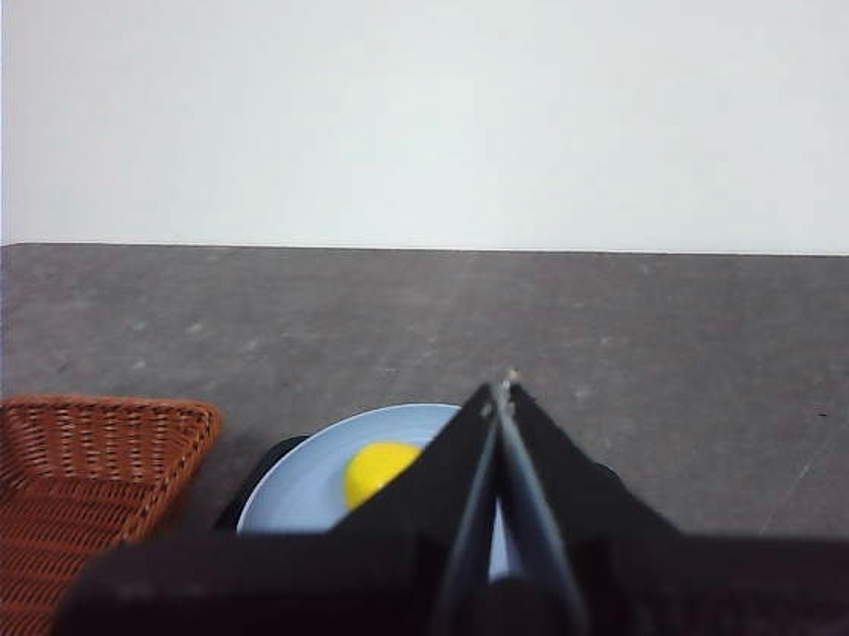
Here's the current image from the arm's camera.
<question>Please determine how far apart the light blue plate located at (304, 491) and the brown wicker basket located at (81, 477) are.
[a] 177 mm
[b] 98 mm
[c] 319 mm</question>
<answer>a</answer>
